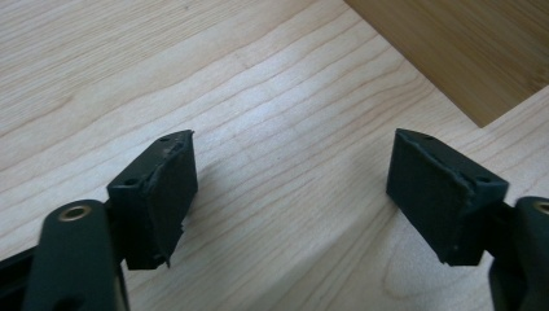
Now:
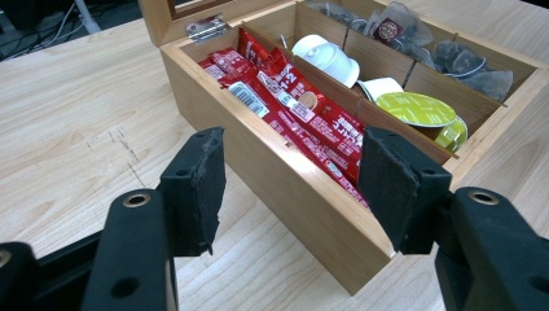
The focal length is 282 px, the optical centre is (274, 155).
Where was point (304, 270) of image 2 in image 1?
[402, 88]
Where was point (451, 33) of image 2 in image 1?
out of view
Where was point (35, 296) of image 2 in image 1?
on the gripper
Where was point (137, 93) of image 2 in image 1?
out of view
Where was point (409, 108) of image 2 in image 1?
out of view
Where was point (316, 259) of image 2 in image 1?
[421, 76]
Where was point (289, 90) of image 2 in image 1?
out of view
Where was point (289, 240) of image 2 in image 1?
[377, 47]
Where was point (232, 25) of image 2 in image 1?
out of view
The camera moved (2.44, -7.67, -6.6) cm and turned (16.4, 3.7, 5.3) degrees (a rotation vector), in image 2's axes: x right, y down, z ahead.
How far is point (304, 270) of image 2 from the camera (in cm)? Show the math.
In image 1: (402, 88)
Lens distortion: small
Corrected for the turn = (402, 88) rotated by (-16.4, -3.7, -5.3) degrees = (374, 160)
Disparity in y = 160 - 270 = -110 px
Pixels from centre = 160 - 155 = 5 px
Depth = (focal length * move down - pixels from centre * move ahead) / disparity = (282 * (-7.67) - 5 * (-6.6)) / (-110) = (-2162.94 - (-33)) / (-110) = -2129.94 / (-110) = 19.4 cm
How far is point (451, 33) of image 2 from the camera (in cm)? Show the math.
In image 1: out of view, so can't triangulate
Estimated depth ~ 25.5 cm
